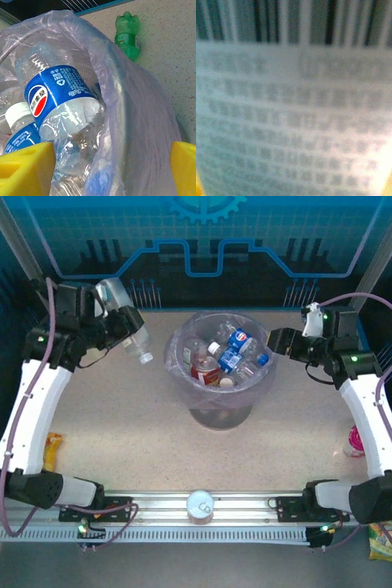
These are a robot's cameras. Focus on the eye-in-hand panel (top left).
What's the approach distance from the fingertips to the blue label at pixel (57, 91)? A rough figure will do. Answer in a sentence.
In the gripper's forward direction, the gap from the tips to the blue label at pixel (57, 91) measures 66 mm.
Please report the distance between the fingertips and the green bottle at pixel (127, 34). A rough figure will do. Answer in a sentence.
The distance from the fingertips to the green bottle at pixel (127, 34) is 381 mm.
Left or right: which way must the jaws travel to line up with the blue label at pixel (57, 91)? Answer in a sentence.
To bring the tool in line with the blue label at pixel (57, 91), nudge it left.
